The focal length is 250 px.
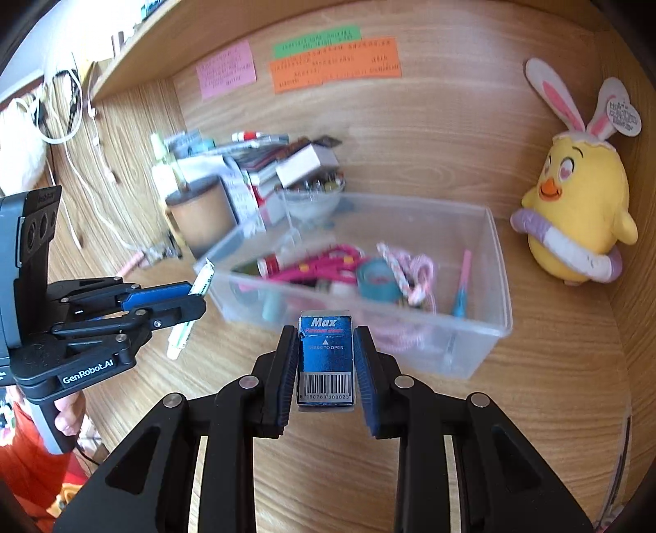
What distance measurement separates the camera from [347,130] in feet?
1.147

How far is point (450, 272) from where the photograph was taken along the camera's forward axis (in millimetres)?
260

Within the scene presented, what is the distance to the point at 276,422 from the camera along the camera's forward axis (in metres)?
0.065

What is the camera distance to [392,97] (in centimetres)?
28.5

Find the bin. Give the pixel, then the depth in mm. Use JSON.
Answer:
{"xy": [497, 287], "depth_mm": 151}

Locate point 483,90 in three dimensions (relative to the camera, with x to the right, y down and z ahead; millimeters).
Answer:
(211, -239, 219)

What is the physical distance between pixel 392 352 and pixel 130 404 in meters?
0.273

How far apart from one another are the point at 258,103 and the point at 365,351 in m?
0.447

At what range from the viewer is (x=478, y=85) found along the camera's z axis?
21.7cm

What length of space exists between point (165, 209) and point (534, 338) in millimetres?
531

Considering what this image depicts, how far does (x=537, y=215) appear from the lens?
18.9 cm

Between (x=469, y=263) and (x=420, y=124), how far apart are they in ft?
0.677

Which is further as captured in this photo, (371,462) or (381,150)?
(381,150)

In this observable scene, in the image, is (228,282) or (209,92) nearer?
(228,282)

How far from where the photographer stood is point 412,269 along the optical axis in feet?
0.771

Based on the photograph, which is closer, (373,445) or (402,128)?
(373,445)

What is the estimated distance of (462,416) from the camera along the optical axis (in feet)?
0.207

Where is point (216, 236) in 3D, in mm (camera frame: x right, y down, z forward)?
(-155, -51, 343)
